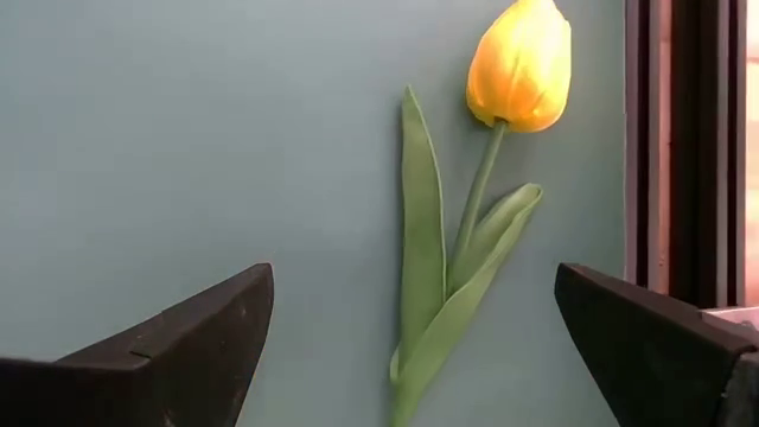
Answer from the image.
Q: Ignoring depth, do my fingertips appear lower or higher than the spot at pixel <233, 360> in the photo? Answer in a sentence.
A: In the photo, the fingertips appear higher than the spot at pixel <233, 360>.
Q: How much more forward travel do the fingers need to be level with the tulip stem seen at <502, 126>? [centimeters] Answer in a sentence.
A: Counting only the direction the gripper points, the tulip stem seen at <502, 126> is ahead of the jaw tips by 6.1 cm.
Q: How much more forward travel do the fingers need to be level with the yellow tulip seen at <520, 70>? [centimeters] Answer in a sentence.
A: Counting only the direction the gripper points, the yellow tulip seen at <520, 70> is ahead of the jaw tips by 5.3 cm.
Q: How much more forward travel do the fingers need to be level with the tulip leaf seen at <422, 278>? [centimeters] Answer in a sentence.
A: Counting only the direction the gripper points, the tulip leaf seen at <422, 278> is ahead of the jaw tips by 3.2 cm.
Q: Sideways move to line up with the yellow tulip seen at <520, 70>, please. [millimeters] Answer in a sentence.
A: Laterally, the yellow tulip seen at <520, 70> lies away from the gripper tips by 38 mm right.
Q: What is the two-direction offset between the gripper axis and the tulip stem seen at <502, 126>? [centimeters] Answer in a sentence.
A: Aligning the claw with the tulip stem seen at <502, 126> in the gripper's frame takes 3.6 cm right and 3.4 cm up.
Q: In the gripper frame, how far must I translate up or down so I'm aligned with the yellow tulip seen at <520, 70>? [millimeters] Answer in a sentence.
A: In the gripper frame, the vertical correction needed to align with the yellow tulip seen at <520, 70> is 55 mm up.
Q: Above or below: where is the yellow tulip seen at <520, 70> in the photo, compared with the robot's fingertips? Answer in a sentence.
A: The yellow tulip seen at <520, 70> appears above the robot's fingertips in the photo.
